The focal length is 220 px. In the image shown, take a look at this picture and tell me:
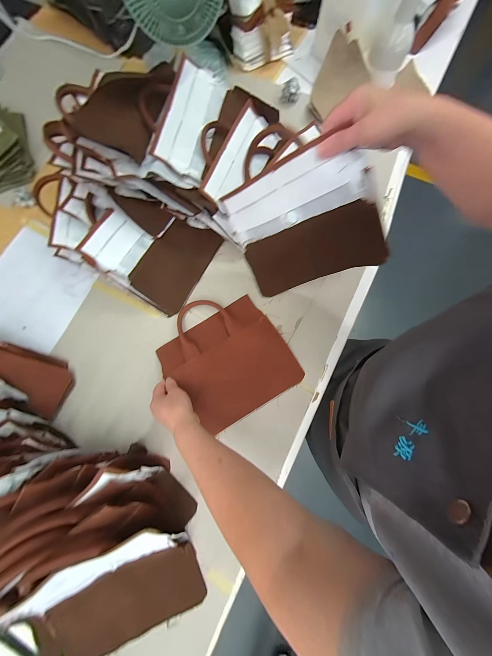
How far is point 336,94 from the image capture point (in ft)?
2.055

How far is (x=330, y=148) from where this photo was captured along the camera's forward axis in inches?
12.13

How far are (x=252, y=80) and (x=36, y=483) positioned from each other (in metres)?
0.973

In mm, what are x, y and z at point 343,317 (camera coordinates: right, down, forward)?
(212, -22, 485)

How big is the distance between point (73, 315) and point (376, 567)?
628mm

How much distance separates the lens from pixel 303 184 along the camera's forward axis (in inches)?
13.64

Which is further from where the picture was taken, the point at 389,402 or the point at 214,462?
the point at 214,462

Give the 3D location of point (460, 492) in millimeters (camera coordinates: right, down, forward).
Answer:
(132, 101, 137)

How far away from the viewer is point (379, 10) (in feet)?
1.713

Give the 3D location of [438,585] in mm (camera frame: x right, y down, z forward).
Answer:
(108, 144, 125)

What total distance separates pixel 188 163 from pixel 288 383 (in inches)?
18.90

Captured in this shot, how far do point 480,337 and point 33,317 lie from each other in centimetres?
75.5

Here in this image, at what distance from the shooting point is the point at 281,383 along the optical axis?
1.502 feet

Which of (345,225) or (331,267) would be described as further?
(331,267)

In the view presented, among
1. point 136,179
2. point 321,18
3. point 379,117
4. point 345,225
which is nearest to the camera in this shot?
point 379,117

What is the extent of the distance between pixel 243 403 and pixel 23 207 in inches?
28.19

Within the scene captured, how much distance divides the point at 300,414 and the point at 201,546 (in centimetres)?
29.8

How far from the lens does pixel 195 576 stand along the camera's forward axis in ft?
1.335

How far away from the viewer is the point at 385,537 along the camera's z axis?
0.167 metres

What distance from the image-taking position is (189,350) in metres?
0.465

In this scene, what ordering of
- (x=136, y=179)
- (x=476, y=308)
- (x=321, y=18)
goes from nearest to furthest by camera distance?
(x=476, y=308)
(x=136, y=179)
(x=321, y=18)

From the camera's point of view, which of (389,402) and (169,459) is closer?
(389,402)

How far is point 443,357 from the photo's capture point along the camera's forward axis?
0.714 feet
